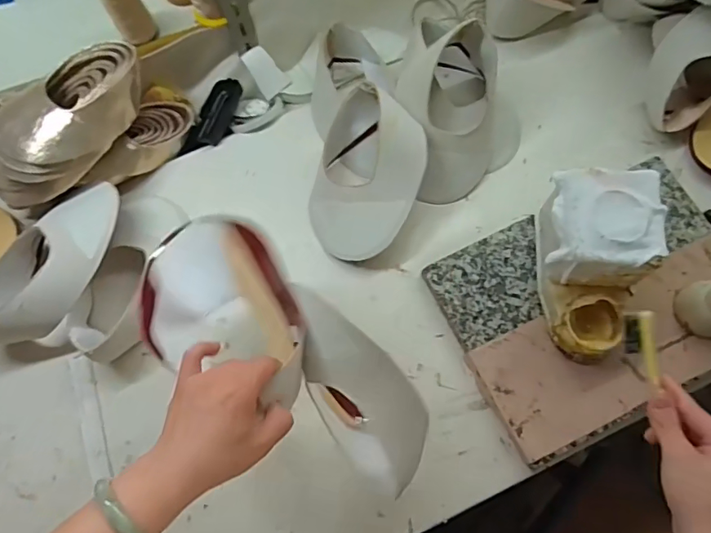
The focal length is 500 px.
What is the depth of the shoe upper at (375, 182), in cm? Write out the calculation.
Endpoints: (394, 97), (339, 259)
Real size ≈ 23.0 cm
Size in pixels = √((394 - 339)² + (259 - 97)²) = 171 px
Depth = focal length × real size / size in pixels = 500 × 23.0 / 171 = 67.3 cm
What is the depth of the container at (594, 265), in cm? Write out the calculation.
Endpoints: (594, 168), (594, 363)
Real size ≈ 23.2 cm
Size in pixels = 363 - 168 = 195 px
Depth = focal length × real size / size in pixels = 500 × 23.2 / 195 = 59.5 cm
